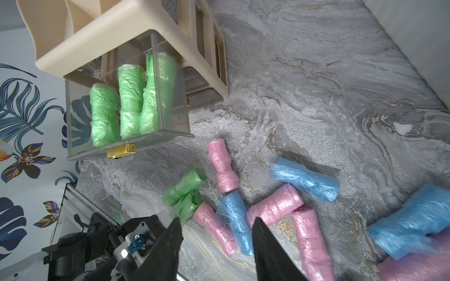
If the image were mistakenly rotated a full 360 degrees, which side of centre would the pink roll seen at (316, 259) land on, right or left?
right
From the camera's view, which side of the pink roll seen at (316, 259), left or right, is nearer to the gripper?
left
